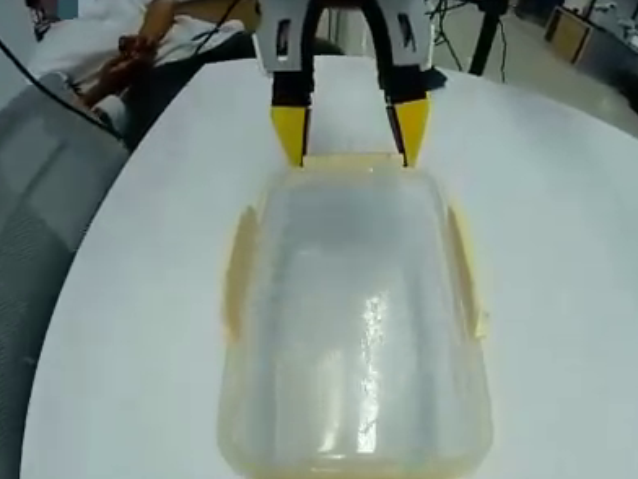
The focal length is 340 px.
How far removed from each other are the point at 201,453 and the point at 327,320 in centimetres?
12.2

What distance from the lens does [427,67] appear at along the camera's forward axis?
0.18 metres

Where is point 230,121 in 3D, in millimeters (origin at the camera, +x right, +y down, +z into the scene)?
(-112, -153, 407)

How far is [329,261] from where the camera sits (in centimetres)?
23.4

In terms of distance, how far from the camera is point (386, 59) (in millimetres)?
181

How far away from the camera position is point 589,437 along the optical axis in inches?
6.59

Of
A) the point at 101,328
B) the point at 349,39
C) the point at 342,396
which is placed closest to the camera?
the point at 342,396

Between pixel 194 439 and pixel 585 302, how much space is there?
1.127 ft

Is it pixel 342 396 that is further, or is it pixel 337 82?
pixel 337 82

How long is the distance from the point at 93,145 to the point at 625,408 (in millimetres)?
620

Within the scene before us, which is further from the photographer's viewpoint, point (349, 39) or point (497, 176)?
point (349, 39)

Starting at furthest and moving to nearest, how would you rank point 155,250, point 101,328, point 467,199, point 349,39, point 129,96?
point 349,39 > point 129,96 > point 467,199 > point 155,250 > point 101,328

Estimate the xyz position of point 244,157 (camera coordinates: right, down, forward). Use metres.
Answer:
(-0.079, -0.091, 0.358)

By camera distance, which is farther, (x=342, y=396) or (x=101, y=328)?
(x=101, y=328)

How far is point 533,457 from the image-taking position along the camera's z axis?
6.54 inches

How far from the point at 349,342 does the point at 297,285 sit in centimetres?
5.2

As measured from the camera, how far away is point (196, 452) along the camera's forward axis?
181mm

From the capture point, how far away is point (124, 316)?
0.24 metres

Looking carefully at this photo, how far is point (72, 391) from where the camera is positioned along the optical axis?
20.4 centimetres

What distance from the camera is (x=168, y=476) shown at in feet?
0.56

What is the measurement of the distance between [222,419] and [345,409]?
8.0 cm

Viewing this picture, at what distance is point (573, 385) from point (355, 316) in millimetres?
186

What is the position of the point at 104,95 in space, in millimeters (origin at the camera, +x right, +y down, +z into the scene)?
(-530, -393, 686)
